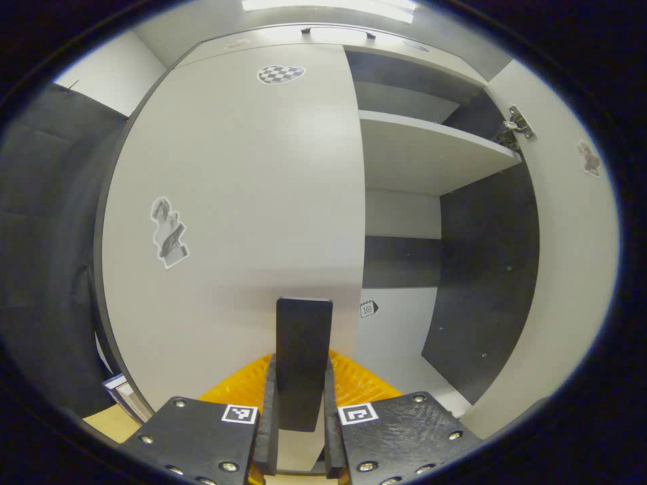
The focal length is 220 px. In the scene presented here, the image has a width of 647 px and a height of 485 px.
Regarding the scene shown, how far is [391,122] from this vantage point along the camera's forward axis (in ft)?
0.59

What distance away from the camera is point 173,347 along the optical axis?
0.15m

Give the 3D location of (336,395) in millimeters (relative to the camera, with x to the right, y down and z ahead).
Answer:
(10, 84, 81)

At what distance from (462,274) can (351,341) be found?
30.0 centimetres

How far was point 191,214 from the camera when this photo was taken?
153 mm

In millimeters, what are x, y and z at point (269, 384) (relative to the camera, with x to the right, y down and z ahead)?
(-27, 91, 93)

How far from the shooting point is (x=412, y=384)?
31.8cm

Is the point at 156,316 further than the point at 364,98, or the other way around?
the point at 364,98

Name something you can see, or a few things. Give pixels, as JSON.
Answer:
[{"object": "pale shelf", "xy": [433, 151]}, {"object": "metal hinge", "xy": [517, 124]}]

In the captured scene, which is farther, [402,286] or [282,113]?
[402,286]

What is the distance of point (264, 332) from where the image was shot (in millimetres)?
158

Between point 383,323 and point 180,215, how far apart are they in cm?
41.4

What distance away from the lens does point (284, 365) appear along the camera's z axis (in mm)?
110

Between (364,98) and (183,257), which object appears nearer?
(183,257)

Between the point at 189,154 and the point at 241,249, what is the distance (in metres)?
0.11

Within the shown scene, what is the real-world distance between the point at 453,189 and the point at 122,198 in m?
0.51

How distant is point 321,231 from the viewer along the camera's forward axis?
0.16 meters

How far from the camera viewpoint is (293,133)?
0.16 metres
